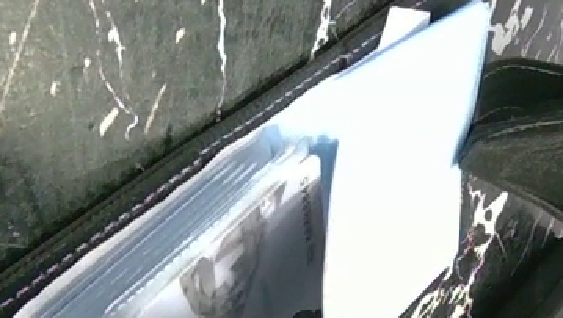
By my estimate, pixel (173, 18) is 12.0 centimetres from the camera.
The distance from the camera to pixel (242, 205) comes out to 12.9 centimetres.
From the viewpoint of this photo, pixel (85, 274) is 11.6 centimetres away.
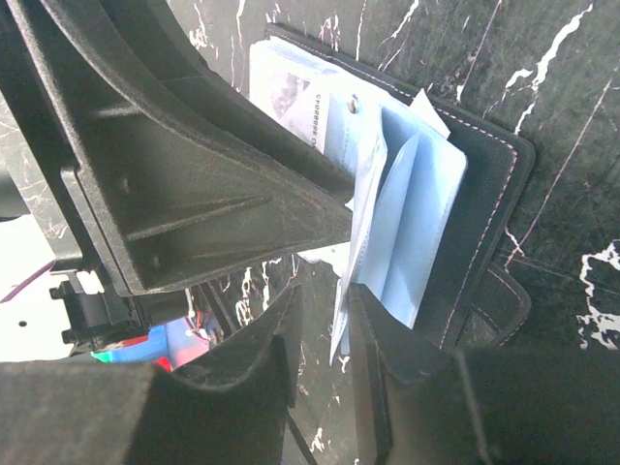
By my estimate, pixel (410, 115) is 13.8 centimetres from the camera.
The distance from the camera to pixel (427, 139) comes out to 13.3 centimetres.
From the viewpoint of this photo, pixel (331, 423) is 27.8 centimetres away.
